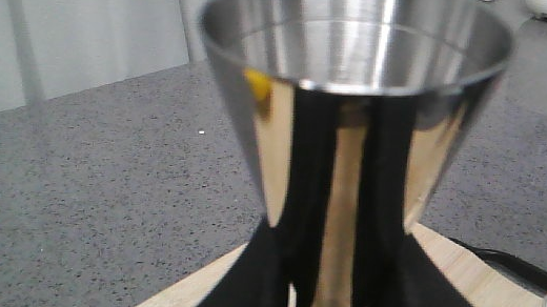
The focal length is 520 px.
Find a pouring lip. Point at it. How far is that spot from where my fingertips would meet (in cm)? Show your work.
Where the fingertips would meet: pixel (332, 249), depth ≈ 11.6 cm
Pouring lip: pixel (337, 88), depth ≈ 5.4 cm
Ahead = object depth - fingertip depth = 5.4 - 11.6 = -6.2 cm
Right of the fingertips ≈ 0.1 cm
Down from the fingertips ≈ -3.4 cm
Total distance = sqrt(ahead^2 + right^2 + down^2) = sqrt((-6.2)^2 + 0.1^2 + (-3.4)^2) = 7.1 cm
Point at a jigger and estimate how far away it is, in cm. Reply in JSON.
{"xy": [356, 76], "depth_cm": 9.6}
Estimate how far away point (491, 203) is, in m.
0.396
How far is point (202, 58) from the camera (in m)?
0.667
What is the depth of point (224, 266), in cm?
29.3
